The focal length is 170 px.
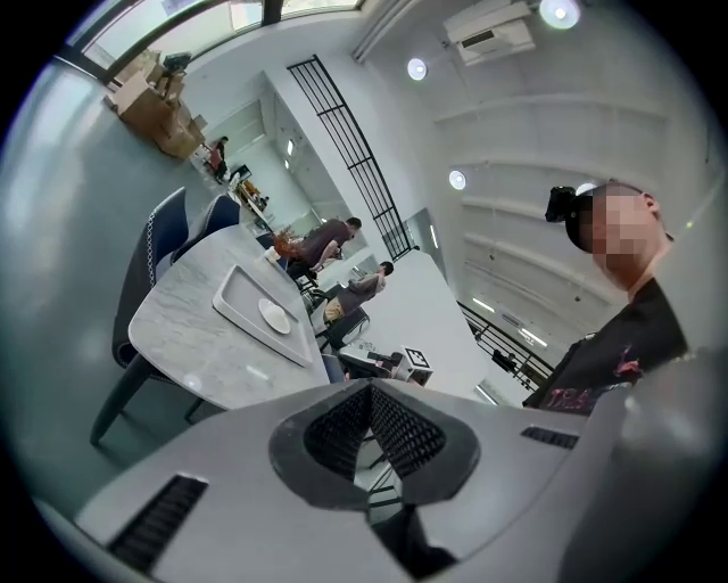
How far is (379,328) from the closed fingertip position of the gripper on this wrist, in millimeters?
3488

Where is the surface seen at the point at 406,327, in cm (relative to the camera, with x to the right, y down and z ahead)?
(80.3, 66.6, 331.3)

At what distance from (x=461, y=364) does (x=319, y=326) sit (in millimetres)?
2398

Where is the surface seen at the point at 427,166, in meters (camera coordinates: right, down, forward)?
(1.782, -3.708, 4.202)

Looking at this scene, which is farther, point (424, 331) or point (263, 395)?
point (424, 331)

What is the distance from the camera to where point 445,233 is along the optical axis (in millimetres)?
5430

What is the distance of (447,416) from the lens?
0.061 meters

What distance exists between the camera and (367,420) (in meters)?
0.097

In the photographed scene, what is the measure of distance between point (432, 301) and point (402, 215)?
2.880 metres

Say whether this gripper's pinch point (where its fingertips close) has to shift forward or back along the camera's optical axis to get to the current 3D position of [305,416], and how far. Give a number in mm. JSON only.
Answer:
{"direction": "back", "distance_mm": 46}

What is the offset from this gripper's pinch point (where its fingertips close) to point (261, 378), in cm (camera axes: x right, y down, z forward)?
(-25.1, 14.4, 23.0)

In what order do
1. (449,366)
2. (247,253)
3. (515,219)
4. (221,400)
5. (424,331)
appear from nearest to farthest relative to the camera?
(221,400) → (247,253) → (449,366) → (424,331) → (515,219)

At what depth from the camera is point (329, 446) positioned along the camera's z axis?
0.218 ft

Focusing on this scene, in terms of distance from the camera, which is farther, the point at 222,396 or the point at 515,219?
the point at 515,219

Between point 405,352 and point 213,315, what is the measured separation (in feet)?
1.439

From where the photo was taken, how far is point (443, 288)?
140.91 inches

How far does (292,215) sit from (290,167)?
68.09 inches

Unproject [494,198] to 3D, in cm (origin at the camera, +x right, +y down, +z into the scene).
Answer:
(352.6, -261.9, 373.5)

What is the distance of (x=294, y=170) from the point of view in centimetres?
502.5

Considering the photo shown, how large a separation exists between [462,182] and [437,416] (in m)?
5.156

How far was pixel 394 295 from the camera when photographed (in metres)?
3.895

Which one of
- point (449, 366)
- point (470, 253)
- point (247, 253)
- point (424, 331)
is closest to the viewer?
point (247, 253)

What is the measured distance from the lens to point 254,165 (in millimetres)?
4500

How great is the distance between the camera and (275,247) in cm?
100.1

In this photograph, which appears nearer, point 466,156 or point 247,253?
point 247,253

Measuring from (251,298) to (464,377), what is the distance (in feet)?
10.024

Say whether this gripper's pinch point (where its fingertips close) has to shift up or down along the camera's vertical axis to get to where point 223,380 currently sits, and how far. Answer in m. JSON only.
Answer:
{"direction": "down", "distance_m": 0.107}
